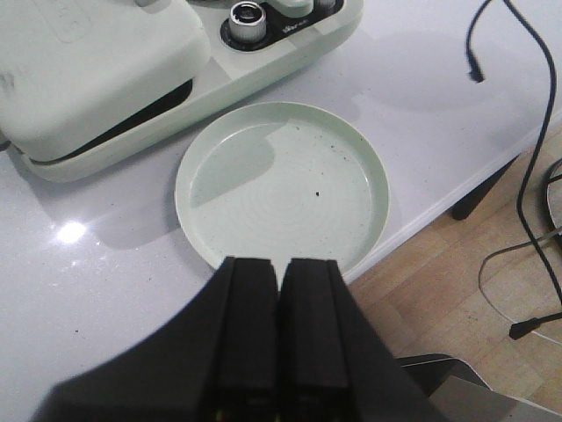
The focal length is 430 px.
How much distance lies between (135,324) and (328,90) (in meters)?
0.29

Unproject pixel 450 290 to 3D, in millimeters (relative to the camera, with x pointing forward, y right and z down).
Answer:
(1156, 451, 264)

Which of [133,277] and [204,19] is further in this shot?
[204,19]

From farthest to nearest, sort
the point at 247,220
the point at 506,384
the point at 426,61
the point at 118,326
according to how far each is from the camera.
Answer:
1. the point at 506,384
2. the point at 426,61
3. the point at 247,220
4. the point at 118,326

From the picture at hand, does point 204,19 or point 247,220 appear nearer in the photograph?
point 247,220

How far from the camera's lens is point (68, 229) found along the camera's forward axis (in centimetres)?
36.4

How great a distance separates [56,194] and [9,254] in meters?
0.06

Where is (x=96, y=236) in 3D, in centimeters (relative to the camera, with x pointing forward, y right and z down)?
(36.2, -15.5, 3.7)

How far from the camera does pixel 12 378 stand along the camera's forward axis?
309mm

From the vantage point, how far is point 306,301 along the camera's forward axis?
0.303 feet

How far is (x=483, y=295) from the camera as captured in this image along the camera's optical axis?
1155mm

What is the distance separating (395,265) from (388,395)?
1163 millimetres

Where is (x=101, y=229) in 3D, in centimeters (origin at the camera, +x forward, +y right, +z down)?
(36.5, -15.2, 3.2)

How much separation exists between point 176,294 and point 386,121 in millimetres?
260

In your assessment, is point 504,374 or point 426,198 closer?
point 426,198

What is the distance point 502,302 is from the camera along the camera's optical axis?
1150mm

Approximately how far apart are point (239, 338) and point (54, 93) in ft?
0.93

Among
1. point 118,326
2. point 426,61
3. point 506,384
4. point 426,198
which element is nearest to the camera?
point 118,326

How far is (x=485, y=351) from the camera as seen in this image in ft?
3.58

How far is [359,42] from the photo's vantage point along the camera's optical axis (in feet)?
1.58

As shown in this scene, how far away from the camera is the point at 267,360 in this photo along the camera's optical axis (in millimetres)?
77

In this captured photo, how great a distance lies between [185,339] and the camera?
0.08m

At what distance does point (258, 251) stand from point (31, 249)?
0.608 ft
